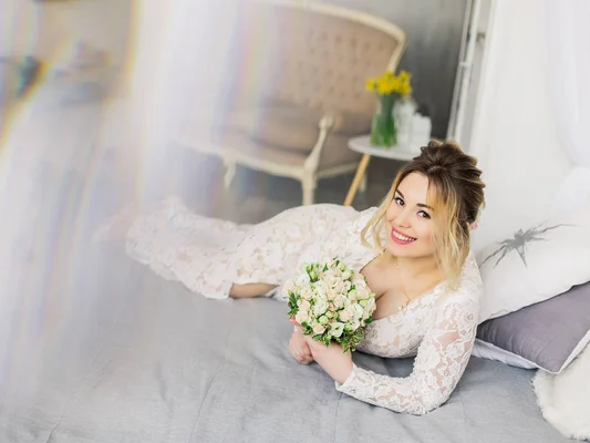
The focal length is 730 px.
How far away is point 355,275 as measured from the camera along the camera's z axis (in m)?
1.77

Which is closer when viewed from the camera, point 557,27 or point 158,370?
point 158,370

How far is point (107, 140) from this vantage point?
6.52 feet

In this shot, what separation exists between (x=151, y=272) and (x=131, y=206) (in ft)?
0.73

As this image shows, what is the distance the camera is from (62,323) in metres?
1.77

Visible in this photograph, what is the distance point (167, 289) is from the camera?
2217 millimetres

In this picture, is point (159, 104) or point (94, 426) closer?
point (94, 426)

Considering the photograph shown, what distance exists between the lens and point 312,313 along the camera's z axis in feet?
5.48

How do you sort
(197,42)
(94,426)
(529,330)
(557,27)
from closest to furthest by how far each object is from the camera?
(94,426) < (529,330) < (557,27) < (197,42)

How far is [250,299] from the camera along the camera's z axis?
7.38 ft

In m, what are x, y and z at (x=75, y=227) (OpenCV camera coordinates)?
(-0.57, 0.02, 1.86)

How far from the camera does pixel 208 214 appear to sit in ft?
10.0

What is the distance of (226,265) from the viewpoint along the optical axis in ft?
7.49

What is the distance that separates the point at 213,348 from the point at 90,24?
935 mm

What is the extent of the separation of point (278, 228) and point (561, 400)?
989 millimetres

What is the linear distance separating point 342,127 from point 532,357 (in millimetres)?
1760

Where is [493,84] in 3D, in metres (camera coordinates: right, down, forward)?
(0.70, -0.48, 2.56)

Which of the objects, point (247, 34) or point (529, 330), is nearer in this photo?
point (529, 330)

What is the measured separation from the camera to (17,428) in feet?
4.86

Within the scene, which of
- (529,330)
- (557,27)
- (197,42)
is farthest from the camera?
(197,42)

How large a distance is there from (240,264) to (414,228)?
0.68 m

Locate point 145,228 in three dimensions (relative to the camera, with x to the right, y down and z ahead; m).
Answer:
(-0.50, 0.02, 2.40)

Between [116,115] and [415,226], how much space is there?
0.91m
